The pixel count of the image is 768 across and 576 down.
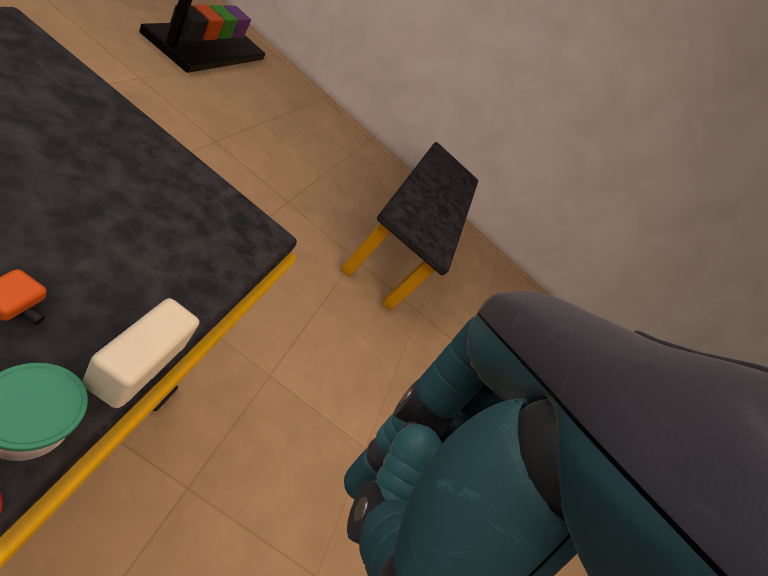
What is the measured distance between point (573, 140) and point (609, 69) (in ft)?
1.68

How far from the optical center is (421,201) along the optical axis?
2.35 metres

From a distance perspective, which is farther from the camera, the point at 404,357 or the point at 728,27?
the point at 728,27

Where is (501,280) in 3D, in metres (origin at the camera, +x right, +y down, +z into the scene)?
(0.981, -0.063, 3.558)

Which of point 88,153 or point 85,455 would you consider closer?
point 85,455

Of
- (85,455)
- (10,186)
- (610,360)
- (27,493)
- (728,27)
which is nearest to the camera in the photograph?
(610,360)

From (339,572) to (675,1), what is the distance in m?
3.67

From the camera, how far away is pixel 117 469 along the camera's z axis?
3.983 ft

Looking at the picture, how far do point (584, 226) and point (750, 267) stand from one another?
130.2cm

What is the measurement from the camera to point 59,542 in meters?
1.06

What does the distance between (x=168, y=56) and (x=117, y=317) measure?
2.51 meters

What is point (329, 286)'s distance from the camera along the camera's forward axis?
87.33 inches

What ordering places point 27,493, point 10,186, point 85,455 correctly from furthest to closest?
point 10,186
point 85,455
point 27,493

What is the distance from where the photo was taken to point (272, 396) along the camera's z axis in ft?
5.40

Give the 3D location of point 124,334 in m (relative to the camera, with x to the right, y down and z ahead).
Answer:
(-0.330, 0.059, 0.542)

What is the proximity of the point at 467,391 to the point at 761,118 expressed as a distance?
394.8 cm

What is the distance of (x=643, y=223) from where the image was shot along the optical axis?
11.401 feet

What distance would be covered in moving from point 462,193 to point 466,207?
15.4 cm

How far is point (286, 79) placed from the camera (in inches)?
131.66

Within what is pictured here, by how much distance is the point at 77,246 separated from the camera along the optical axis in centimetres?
70.0

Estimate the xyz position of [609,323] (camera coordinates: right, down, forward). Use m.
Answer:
(0.049, 0.008, 0.093)

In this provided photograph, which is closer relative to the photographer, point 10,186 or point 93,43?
point 10,186

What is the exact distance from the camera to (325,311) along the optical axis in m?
2.09
